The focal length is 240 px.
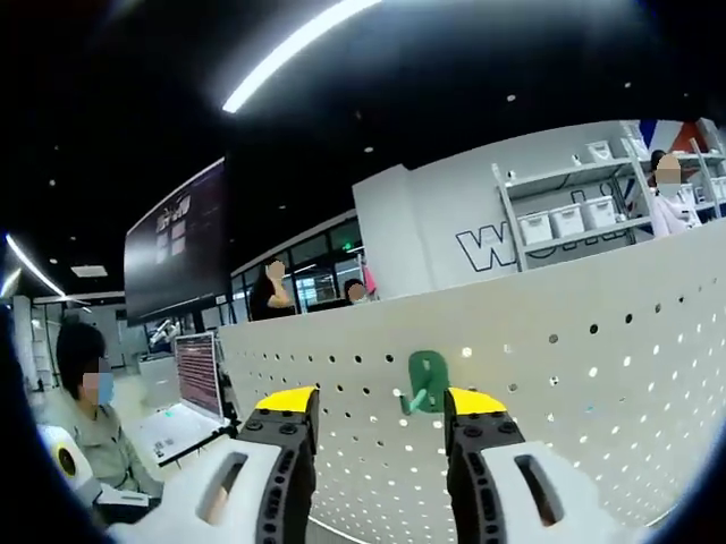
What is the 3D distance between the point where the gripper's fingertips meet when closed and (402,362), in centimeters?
2.2

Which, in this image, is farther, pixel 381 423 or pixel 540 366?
pixel 381 423

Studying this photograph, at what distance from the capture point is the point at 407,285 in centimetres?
260.6

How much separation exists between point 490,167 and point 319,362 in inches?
109.62

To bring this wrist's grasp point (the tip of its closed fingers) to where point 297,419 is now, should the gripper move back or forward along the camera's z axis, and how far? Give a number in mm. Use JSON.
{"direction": "back", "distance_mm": 52}

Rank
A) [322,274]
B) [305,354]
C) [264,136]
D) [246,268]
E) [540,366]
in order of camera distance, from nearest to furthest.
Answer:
[540,366]
[305,354]
[264,136]
[322,274]
[246,268]

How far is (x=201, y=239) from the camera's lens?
0.433m

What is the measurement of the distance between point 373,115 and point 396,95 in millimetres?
311

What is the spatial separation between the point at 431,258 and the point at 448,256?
0.657 ft

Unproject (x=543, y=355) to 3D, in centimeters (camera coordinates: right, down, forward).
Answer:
(9.2, 4.2, 10.4)

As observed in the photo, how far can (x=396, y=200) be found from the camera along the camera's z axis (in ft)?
8.706

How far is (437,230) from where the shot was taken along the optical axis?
103.39 inches

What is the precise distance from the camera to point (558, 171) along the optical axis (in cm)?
149.2

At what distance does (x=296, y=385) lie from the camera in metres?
0.207

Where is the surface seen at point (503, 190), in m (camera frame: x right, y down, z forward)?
(1.044, -0.724, 1.690)

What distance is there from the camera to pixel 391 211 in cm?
268.4

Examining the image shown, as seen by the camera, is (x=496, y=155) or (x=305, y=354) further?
(x=496, y=155)

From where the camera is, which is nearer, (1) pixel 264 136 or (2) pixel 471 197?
(1) pixel 264 136

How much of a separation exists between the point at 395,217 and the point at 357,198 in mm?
596

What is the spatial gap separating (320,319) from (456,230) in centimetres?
257.2

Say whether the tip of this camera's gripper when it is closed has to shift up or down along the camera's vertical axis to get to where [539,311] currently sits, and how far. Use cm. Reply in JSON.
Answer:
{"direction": "up", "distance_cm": 3.8}

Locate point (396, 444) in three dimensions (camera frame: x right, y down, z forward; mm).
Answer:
(16, 129, 154)

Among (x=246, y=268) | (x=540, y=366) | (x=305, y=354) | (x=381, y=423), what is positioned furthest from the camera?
(x=246, y=268)

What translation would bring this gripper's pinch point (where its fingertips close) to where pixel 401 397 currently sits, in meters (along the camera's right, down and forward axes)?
(0.005, 0.024, 0.019)

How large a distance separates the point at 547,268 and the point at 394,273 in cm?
258.8

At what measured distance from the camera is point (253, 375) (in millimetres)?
253

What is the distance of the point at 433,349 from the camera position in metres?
0.138
